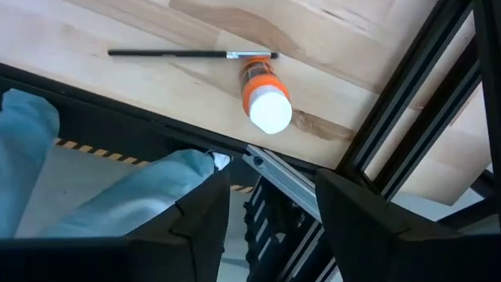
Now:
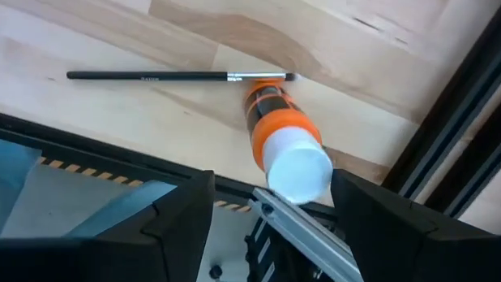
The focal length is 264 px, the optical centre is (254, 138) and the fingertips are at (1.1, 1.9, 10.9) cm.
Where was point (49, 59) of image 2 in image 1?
[94, 40]
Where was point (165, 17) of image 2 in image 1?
[181, 9]
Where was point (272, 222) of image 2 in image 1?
[262, 170]
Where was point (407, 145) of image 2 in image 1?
[370, 111]
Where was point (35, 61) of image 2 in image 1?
[84, 41]
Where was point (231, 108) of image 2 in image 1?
[229, 79]
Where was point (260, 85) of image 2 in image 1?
[251, 61]
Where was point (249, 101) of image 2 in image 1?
[242, 73]
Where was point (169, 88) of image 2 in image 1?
[182, 63]
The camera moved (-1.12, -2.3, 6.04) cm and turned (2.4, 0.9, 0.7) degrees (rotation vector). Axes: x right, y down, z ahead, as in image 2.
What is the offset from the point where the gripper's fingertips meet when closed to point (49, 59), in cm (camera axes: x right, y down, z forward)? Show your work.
In image 1: (94, 40)
Lens distortion: small
With the camera's turn undone = (94, 40) rotated by (-2.4, -0.9, -0.7) degrees = (90, 53)
Shift in x = 90 − 49 = 41 px
Pixels from centre = 90 − 254 = -164 px
Depth = (focal length × move right − pixels from centre × move ahead) / shift = (264 × (-1.12) − (-164) × 6.04) / 41 = (-295.68 − (-990.56)) / 41 = 694.88 / 41 = 16.9 cm
Right of the camera ≈ -13.3 cm
Down from the camera ≈ -5.1 cm
From the fingertips = (right, down, depth) − fingertips = (-13.3, -5.1, 16.9) − (1.1, 1.9, 10.9) = (-14.4, -7.0, 6.0) cm
Would closing now pinch that exact spot? no
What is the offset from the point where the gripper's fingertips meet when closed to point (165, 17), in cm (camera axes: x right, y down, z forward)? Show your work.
In image 1: (181, 9)
Lens distortion: small, but there's too little parallax to triangulate reliably
Estimated depth ≈ 16.5 cm
Right of the camera = (x − centre x) × depth / focal length = (165 − 254) × 16.5 / 264 = -5.6 cm
Down from the camera = (y − centre y) × depth / focal length = (17 − 138) × 16.5 / 264 = -7.6 cm
From the fingertips = (right, down, depth) − fingertips = (-5.6, -7.6, 16.5) − (1.1, 1.9, 10.9) = (-6.7, -9.5, 5.6) cm
Would closing now pinch that exact spot? no
